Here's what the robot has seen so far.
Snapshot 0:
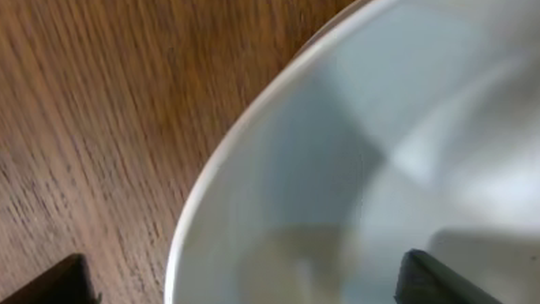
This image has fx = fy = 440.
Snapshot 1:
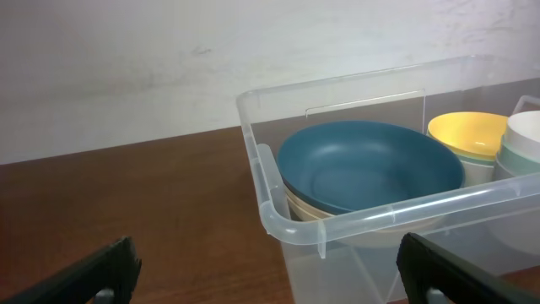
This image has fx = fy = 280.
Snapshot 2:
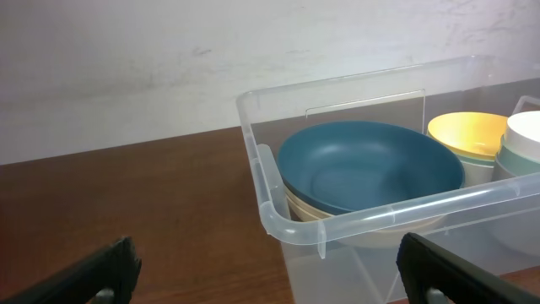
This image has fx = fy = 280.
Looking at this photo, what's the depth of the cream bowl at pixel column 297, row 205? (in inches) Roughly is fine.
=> 11 in
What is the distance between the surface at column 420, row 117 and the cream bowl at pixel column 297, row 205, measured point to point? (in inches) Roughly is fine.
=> 12 in
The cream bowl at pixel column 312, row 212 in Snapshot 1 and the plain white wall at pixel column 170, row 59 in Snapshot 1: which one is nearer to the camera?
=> The cream bowl
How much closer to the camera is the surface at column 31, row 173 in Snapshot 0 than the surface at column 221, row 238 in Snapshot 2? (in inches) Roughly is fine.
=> 9 in
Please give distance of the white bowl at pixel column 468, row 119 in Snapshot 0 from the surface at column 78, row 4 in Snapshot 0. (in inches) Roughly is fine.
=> 3 in
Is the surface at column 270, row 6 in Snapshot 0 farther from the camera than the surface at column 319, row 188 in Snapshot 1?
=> No
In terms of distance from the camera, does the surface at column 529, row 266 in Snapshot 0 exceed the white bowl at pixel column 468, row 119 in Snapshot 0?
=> Yes
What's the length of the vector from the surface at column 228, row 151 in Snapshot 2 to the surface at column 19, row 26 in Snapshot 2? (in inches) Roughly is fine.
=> 17 in
